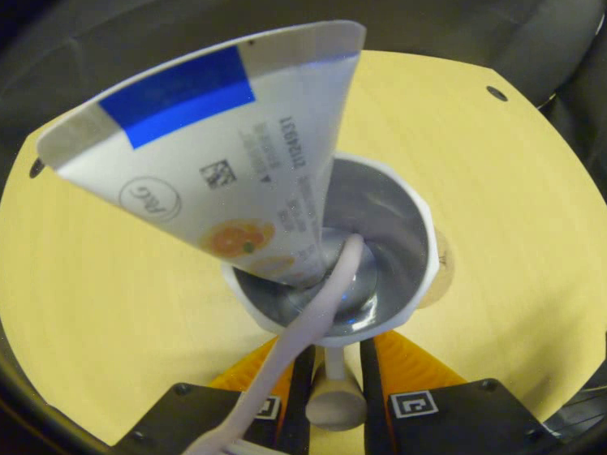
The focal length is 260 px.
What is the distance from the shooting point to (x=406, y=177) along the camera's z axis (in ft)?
0.880

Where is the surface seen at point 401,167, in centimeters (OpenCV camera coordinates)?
(11.1, -7.8, 27.4)

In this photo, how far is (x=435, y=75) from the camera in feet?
1.243

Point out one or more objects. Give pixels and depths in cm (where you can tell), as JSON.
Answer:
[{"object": "white cup", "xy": [413, 243]}, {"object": "round wooden coaster", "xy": [441, 269]}, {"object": "toothpaste tube", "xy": [216, 155], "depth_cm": 4.3}, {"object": "pale toothbrush", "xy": [289, 341]}]

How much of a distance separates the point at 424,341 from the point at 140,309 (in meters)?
0.258

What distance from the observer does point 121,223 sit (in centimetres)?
23.5

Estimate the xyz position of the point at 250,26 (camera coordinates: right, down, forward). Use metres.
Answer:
(-0.110, -0.408, 0.326)

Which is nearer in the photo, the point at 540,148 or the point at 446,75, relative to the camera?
the point at 540,148

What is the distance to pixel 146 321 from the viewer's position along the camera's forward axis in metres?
0.192

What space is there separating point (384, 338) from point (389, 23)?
23.37 inches

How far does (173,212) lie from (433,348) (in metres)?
0.236

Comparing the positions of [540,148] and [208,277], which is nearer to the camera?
[208,277]

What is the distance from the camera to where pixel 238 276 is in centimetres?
9.9

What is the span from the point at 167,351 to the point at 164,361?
0.47 inches

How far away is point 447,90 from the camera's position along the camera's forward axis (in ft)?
1.166

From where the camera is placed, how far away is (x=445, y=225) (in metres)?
0.243

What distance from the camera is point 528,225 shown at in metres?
0.244

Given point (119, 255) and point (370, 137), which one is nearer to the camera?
point (119, 255)
